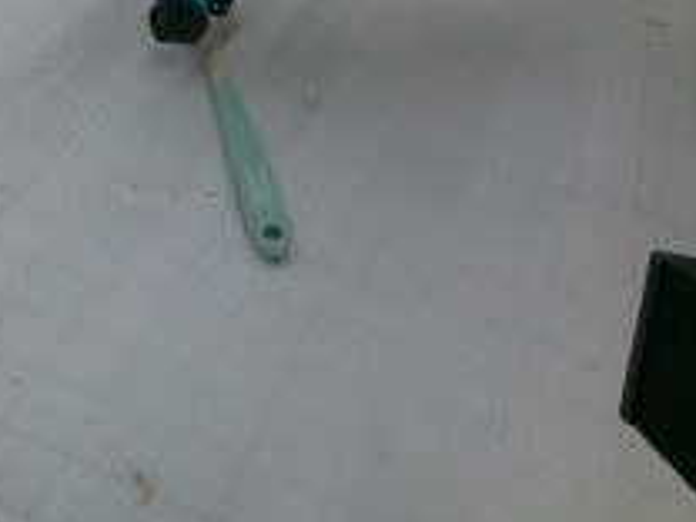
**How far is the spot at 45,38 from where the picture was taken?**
34.1cm

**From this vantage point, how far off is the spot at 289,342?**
23.5cm

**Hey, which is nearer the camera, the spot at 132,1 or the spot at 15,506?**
the spot at 15,506

